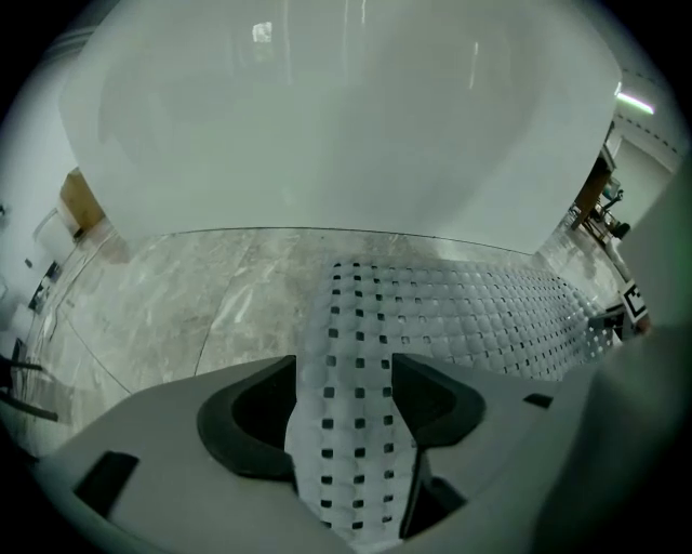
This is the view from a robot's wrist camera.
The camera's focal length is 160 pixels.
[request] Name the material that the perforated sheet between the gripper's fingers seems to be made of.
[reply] Soft plastic or rubber
[request] Estimate the distance from the camera to the point @ (303,130). [inches] Leave out the unit.
[reply] 6.6
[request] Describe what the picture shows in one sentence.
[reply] A fisheye view shows a gripper holding a pale, flexible sheet dotted with small dark holes, above a marbled floor and in front of a large glossy white surface.
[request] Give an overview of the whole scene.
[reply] The view is through a fisheye lens with dark corners, looking past a gripper with black-edged fingers in an indoor space. A pale sheet with rows of holes lies between the fingers and extends to the right, over a floor with a marbled, stone-like look. A large, glossy white surface fills much of the background, with a bright light fixture visible at the upper right.
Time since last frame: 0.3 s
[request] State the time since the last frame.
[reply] The time since the last frame is 0.3 s.
